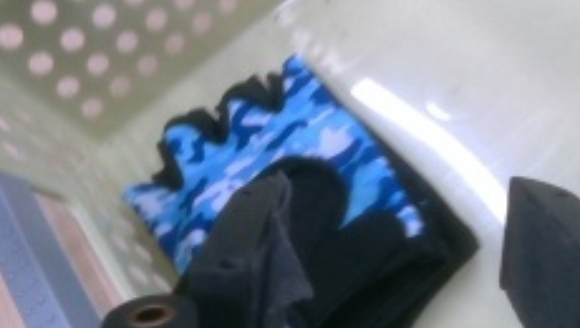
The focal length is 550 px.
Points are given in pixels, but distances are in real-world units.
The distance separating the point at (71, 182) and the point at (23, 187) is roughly 37mm.
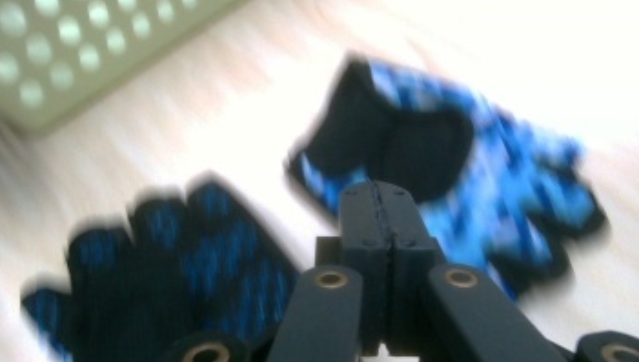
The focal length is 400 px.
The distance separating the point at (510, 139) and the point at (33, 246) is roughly 208mm.
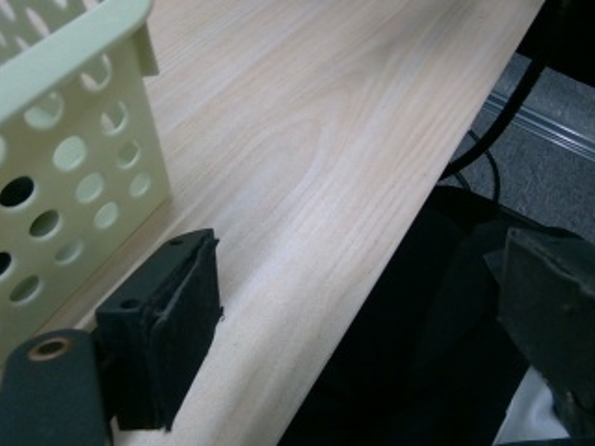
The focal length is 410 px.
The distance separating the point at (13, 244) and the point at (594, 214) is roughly 1117mm.
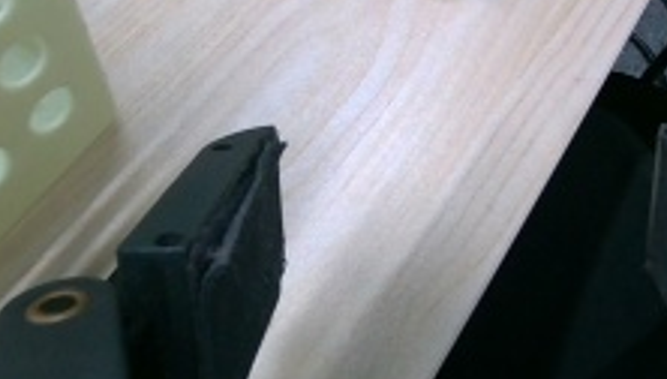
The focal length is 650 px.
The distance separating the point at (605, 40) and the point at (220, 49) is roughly 99mm.
